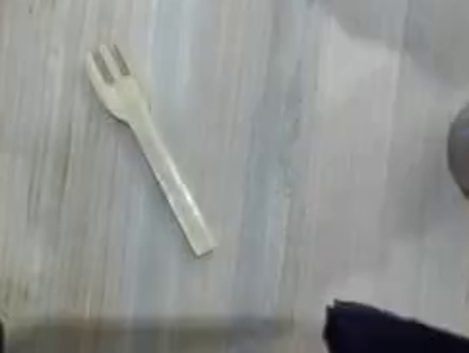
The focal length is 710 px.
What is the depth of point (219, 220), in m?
0.35
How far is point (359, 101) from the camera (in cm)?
34.5
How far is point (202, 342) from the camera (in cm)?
34.7
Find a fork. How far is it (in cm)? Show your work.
Pixel: (115, 82)
Endpoints: (96, 50), (206, 253)
Size in pixels = sqrt((206 - 96)^2 + (253 - 50)^2) = 231 px
Physical size ≈ 11.3 cm
Distance = focal length * physical size / size in pixels = 710 * 11.3 / 231 = 34.7 cm
